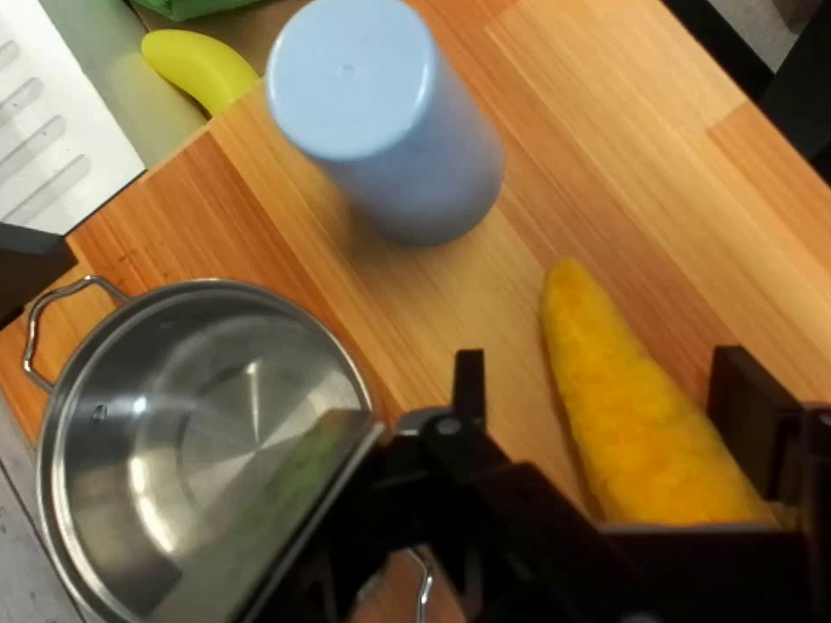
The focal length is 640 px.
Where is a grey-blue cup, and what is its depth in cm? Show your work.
Location: (412, 138)
Opposite edges: (327, 173), (448, 62)
Span in pixels = √((448 - 327)² + (173 - 62)²) = 164 px
Real span ≈ 3.8 cm
Distance = focal length × real span / span in pixels = 640 × 3.8 / 164 = 14.8 cm
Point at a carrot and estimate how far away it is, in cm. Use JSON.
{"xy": [637, 418], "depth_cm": 15.8}
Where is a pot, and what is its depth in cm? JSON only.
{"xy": [105, 470], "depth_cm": 18.1}
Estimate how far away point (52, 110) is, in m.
0.238
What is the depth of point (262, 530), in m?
0.093
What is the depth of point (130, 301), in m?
0.183
